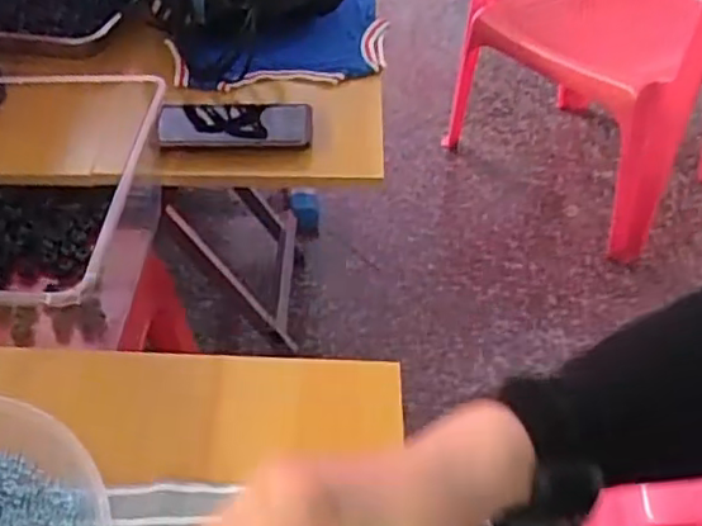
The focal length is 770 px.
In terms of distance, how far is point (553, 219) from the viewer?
154.5 cm

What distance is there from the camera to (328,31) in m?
0.96

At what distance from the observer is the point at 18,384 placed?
52.9 centimetres

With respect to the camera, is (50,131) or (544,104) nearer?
(50,131)

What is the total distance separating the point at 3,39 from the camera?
3.040ft

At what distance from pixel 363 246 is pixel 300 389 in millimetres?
927

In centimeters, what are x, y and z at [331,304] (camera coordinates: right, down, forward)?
(-3.8, 7.0, 134.8)

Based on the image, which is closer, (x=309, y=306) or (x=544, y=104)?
(x=309, y=306)

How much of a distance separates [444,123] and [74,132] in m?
1.07

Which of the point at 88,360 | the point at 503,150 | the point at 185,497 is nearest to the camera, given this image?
the point at 185,497

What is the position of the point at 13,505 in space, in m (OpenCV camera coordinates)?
(-0.198, 0.142, 0.440)

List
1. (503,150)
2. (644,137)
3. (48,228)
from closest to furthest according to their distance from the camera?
(48,228) → (644,137) → (503,150)

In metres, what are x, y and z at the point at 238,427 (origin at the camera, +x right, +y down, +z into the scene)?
(-0.080, 0.115, 0.547)

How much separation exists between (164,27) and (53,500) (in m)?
0.69

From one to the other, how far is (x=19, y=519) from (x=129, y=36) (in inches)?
27.17

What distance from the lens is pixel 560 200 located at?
158.8 centimetres

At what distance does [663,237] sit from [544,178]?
24.5 centimetres

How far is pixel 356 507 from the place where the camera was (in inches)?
12.21

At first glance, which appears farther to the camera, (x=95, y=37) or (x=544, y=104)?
(x=544, y=104)

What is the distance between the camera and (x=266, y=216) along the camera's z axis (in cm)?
136.4

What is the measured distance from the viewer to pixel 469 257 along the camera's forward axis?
145.6 cm

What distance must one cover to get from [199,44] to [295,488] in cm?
70.6

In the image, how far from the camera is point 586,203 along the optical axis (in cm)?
158.8
